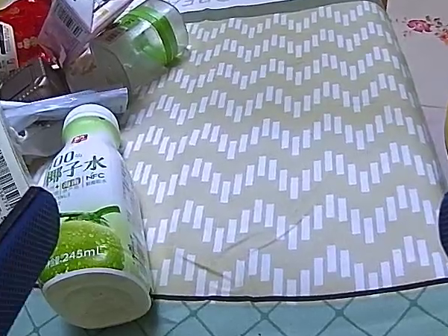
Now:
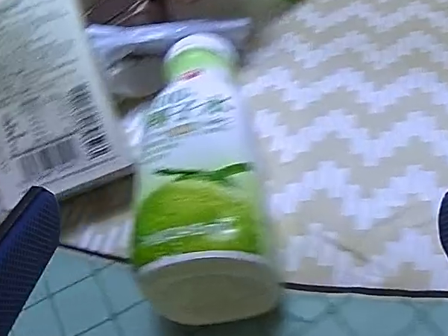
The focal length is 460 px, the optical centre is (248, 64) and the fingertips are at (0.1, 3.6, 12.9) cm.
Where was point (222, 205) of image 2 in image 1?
[97, 236]
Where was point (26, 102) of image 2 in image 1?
out of view
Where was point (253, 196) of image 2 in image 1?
[121, 229]
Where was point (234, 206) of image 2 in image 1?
[105, 237]
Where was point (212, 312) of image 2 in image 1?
[103, 318]
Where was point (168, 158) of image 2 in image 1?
[61, 205]
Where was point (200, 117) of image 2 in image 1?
[84, 173]
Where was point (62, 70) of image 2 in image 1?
out of view
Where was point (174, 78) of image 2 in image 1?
[68, 142]
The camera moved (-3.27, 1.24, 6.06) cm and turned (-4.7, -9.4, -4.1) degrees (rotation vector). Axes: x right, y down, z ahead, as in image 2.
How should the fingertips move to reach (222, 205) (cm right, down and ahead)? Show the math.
In image 1: (97, 236)
Lens distortion: too large to triangulate
Depth by eye: about 14.2 cm
Right of the camera = (x - centre x) * depth / focal length = (222 - 248) * 14.2 / 460 = -0.8 cm
Down from the camera = (y - centre y) * depth / focal length = (205 - 64) * 14.2 / 460 = 4.4 cm
From the fingertips = (right, down, depth) - fingertips = (-0.8, 4.4, 14.2) - (0.1, 3.6, 12.9) = (-0.9, 0.8, 1.3) cm
Between the fingers? maybe
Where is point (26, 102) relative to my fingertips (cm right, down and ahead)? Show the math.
In image 1: out of view, so can't triangulate
Depth by eye: about 21.1 cm
Right of the camera: about -11.1 cm
Down from the camera: about 1.9 cm
From the fingertips = (right, down, depth) - fingertips = (-11.1, 1.9, 21.1) - (0.1, 3.6, 12.9) = (-11.2, -1.7, 8.2) cm
Between the fingers? no
